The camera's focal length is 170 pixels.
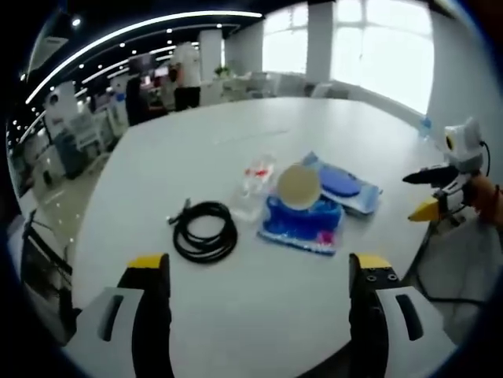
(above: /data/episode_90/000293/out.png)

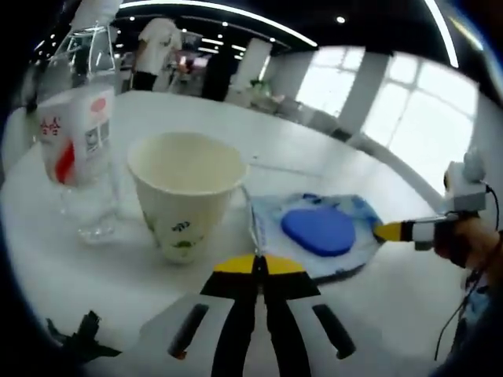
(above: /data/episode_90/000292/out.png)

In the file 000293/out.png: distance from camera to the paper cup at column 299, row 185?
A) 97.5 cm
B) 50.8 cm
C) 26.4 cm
C
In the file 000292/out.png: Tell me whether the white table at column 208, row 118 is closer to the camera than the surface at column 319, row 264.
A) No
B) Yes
A
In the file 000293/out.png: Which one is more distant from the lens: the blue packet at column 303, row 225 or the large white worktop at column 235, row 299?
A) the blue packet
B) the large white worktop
A
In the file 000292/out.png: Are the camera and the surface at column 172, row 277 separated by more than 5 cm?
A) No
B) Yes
B
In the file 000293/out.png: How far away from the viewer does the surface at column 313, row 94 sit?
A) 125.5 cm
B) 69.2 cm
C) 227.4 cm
A
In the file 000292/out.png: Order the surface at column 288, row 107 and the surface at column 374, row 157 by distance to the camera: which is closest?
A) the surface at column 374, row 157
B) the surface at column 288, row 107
A
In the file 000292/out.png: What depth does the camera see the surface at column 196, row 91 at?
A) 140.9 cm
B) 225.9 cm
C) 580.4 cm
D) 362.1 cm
B
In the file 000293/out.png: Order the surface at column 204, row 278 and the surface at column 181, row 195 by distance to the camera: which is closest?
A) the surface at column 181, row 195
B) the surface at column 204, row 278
B
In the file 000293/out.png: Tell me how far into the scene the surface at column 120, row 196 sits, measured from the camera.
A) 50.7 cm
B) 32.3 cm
B
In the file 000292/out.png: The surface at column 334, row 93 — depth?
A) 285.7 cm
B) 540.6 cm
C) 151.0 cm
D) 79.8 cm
A
